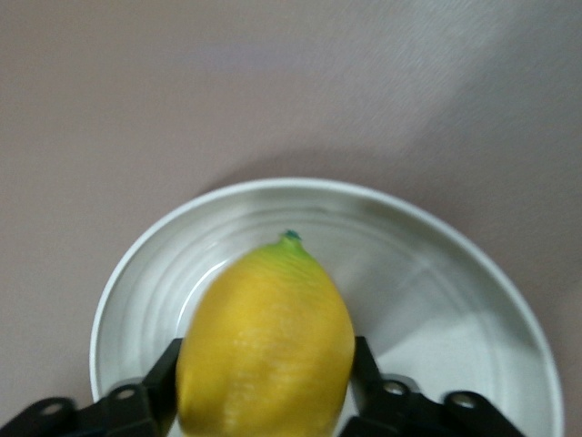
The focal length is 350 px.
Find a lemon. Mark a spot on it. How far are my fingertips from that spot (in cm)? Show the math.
Where the fingertips would meet: pixel (269, 348), depth ≈ 16.4 cm
Lemon: pixel (264, 369), depth ≈ 10.5 cm
Ahead = object depth − fingertip depth = 10.5 − 16.4 = -5.9 cm
Right of the fingertips ≈ 0.2 cm
Down from the fingertips ≈ -1.5 cm
Straight-line distance = √(ahead² + right² + down²) = √((-5.9)² + 0.2² + (-1.5)²) = 6.1 cm
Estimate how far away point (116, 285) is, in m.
0.16
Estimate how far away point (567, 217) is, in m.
0.14
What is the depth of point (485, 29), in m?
0.13
